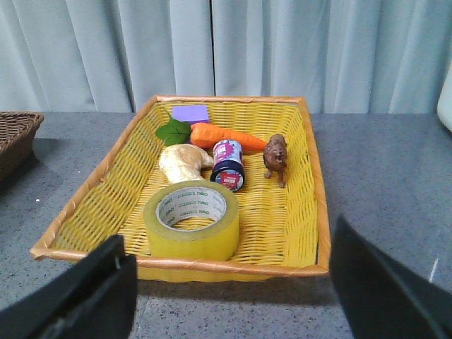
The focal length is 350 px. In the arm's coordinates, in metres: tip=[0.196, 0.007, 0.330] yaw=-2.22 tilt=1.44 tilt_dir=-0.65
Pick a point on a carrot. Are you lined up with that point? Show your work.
Carrot: at (206, 134)
Spot straight below the gripper: below the picture
Error right in the picture ≈ -0.039 m
Error up in the picture ≈ 0.421 m
Picture right, in the arm's axes = (cos(yaw), sin(yaw)) = (cos(-2.22), sin(-2.22)) = (-0.605, -0.797)
Picture up, in the arm's axes = (-sin(yaw), cos(yaw)) = (0.797, -0.605)
Move = error right × picture right + error up × picture up = -0.039 × (-0.605, -0.797) + 0.421 × (0.797, -0.605) = (0.359, -0.224) m
New position = tip + move = (0.196, 0.007) + (0.359, -0.224) = (0.555, -0.217) m
Distance to move = √(0.359² + (-0.224)²) = 0.423 m
Lined up (within 0.02 m)? 0.423 ≥ 0.02, so no
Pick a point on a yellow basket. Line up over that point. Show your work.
Yellow basket: at (284, 241)
Spot straight below the gripper: below the picture
Error right in the picture ≈ 0.057 m
Error up in the picture ≈ 0.237 m
Picture right, in the arm's axes = (cos(yaw), sin(yaw)) = (cos(-2.22), sin(-2.22)) = (-0.605, -0.797)
Picture up, in the arm's axes = (-sin(yaw), cos(yaw)) = (0.797, -0.605)
Move = error right × picture right + error up × picture up = 0.057 × (-0.605, -0.797) + 0.237 × (0.797, -0.605) = (0.154, -0.189) m
New position = tip + move = (0.196, 0.007) + (0.154, -0.189) = (0.350, -0.182) m
Distance to move = √(0.154² + (-0.189)²) = 0.244 m
Lined up before moving (within 0.02 m)? 0.244 ≥ 0.02, so no
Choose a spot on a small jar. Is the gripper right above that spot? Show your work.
Small jar: at (228, 172)
Spot straight below the gripper: below the picture
Error right in the picture ≈ -0.007 m
Error up in the picture ≈ 0.339 m
Picture right, in the arm's axes = (cos(yaw), sin(yaw)) = (cos(-2.22), sin(-2.22)) = (-0.605, -0.797)
Picture up, in the arm's axes = (-sin(yaw), cos(yaw)) = (0.797, -0.605)
Move = error right × picture right + error up × picture up = -0.007 × (-0.605, -0.797) + 0.339 × (0.797, -0.605) = (0.274, -0.200) m
New position = tip + move = (0.196, 0.007) + (0.274, -0.200) = (0.470, -0.193) m
Distance to move = √(0.274² + (-0.200)²) = 0.339 m
Lined up (within 0.02 m)? 0.339 ≥ 0.02, so no
